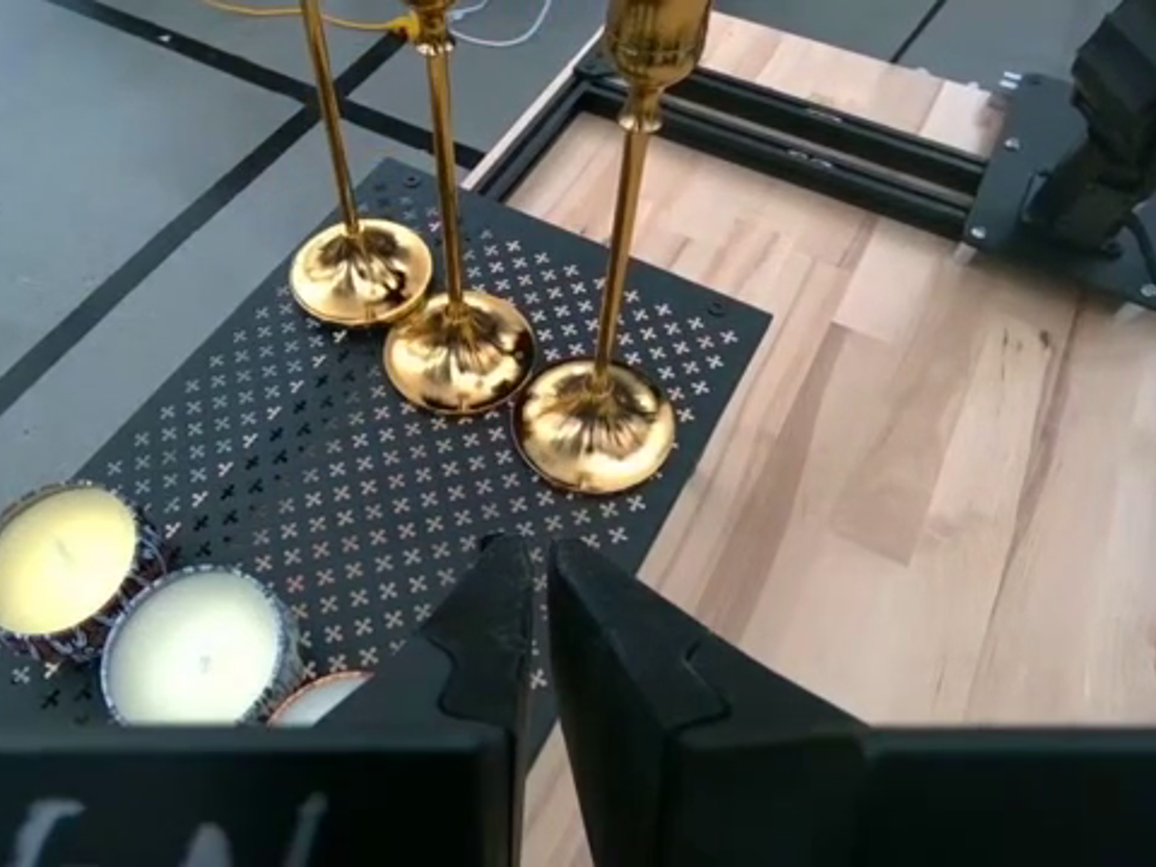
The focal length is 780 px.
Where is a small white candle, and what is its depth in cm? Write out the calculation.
Location: (201, 663)
Edges: (107, 646), (292, 646)
Size in the image = 292 - 107 = 185 px
True size ≈ 6.2 cm
Distance = focal length × true size / size in the image = 780 × 6.2 / 185 = 26.1 cm
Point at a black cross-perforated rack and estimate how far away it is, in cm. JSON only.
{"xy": [311, 485], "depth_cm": 32.0}
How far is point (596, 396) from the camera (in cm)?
31.7
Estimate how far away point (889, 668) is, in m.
0.409
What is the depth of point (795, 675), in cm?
40.8
